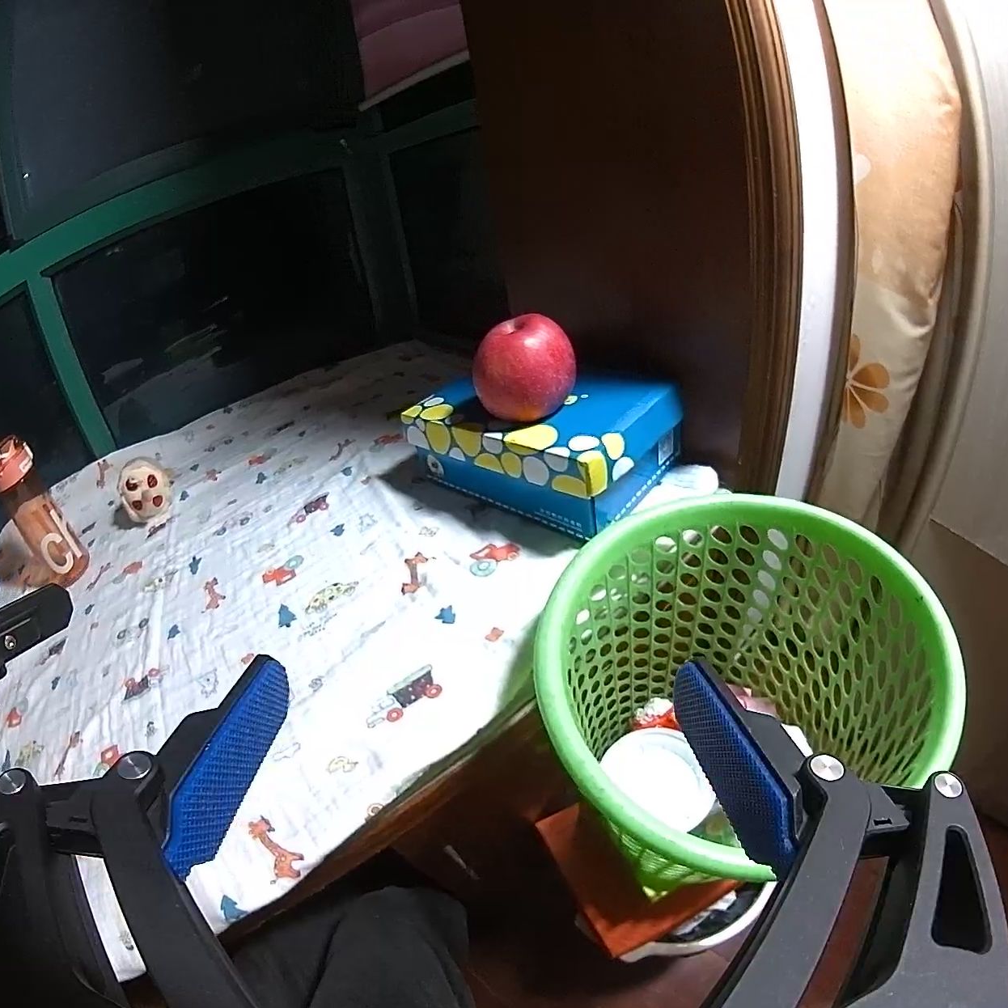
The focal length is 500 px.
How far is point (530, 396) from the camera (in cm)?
37.7
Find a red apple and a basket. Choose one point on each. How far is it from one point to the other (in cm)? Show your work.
Red apple: at (523, 370), depth ≈ 36.8 cm
Basket: at (802, 607), depth ≈ 33.8 cm
Offset in the image plane ≈ 29.2 cm
Depth offset = 36.8 - 33.8 = 3.0 cm
Distance = sqrt(offset in the image plane^2 + depth offset^2) = sqrt(29.2^2 + 3.0^2) = 29.4 cm
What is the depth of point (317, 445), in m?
0.66
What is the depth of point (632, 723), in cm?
40.9
